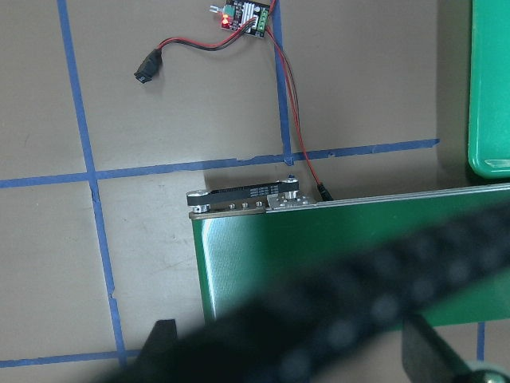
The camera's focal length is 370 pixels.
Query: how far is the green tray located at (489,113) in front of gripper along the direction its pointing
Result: Looking down the gripper's axis, the fingertips are behind the green tray located at (489,113) by 0.296 meters.
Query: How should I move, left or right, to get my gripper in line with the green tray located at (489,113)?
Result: Measured against the claw, the green tray located at (489,113) lies right.
